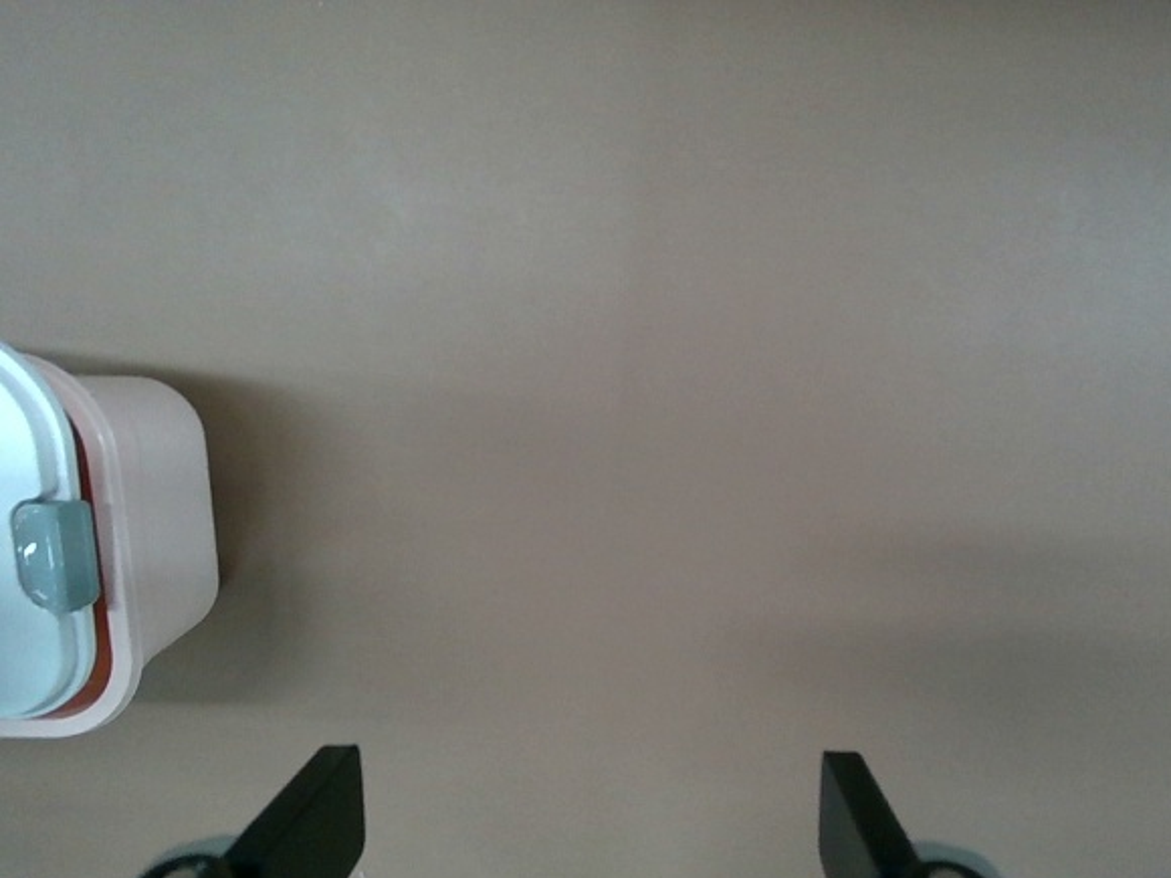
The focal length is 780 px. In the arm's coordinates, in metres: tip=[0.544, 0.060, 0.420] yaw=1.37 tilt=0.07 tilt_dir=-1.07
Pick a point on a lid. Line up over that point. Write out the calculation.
Lid: at (47, 523)
Going straight down, the gripper lands at: (662, 476)
Error right in the image ≈ -0.333 m
Error up in the image ≈ 0.002 m
Image right, in the arm's axes = (cos(yaw), sin(yaw)) = (cos(1.37), sin(1.37)) = (0.199, 0.980)
Image up, in the arm's axes = (-sin(yaw), cos(yaw)) = (-0.980, 0.199)
Move = error right × image right + error up × image up = -0.333 × (0.199, 0.980) + 0.002 × (-0.980, 0.199) = (-0.068, -0.326) m
New position = tip + move = (0.544, 0.060) + (-0.068, -0.326) = (0.476, -0.266) m
Distance to move = √((-0.068)² + (-0.326)²) = 0.333 m
Lined up already (within 0.02 m)? 0.333 ≥ 0.02, so no
